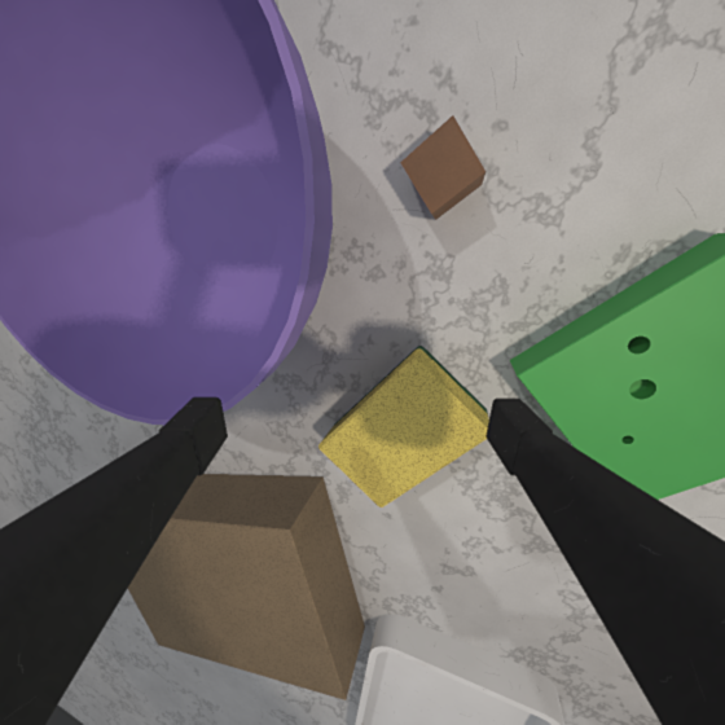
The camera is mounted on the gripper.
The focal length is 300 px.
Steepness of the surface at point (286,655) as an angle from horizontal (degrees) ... 0
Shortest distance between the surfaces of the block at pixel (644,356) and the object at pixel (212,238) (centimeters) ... 10.1
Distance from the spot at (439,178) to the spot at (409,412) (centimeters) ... 11.1
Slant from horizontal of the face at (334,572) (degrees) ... 90
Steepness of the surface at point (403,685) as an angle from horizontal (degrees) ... 0
